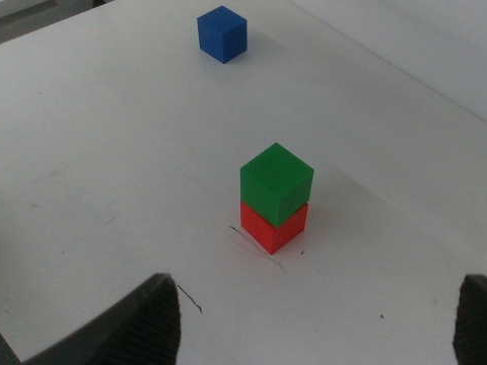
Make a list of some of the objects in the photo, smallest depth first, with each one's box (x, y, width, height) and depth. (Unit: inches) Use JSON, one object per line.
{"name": "green cube", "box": [240, 143, 74, 84], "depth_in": 16.5}
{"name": "red cube", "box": [240, 201, 68, 53], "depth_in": 18.2}
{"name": "blue cube", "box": [197, 6, 51, 57], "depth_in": 25.1}

